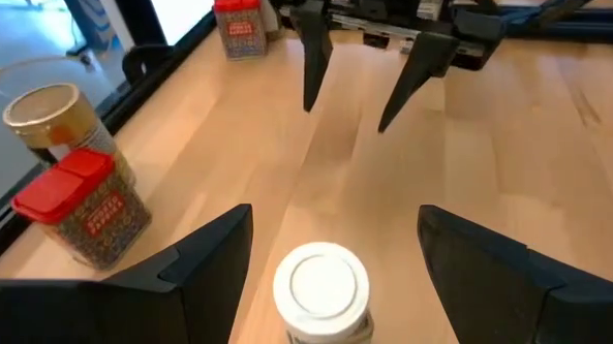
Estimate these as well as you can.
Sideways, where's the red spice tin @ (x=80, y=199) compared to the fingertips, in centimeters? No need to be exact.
left 17
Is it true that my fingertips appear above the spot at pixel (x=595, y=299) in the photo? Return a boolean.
true
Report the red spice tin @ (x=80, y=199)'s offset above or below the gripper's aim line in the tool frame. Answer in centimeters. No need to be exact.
down 5
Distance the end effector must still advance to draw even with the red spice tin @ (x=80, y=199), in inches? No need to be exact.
5
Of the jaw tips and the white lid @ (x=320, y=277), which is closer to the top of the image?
the jaw tips
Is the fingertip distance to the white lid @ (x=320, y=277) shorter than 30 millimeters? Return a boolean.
false
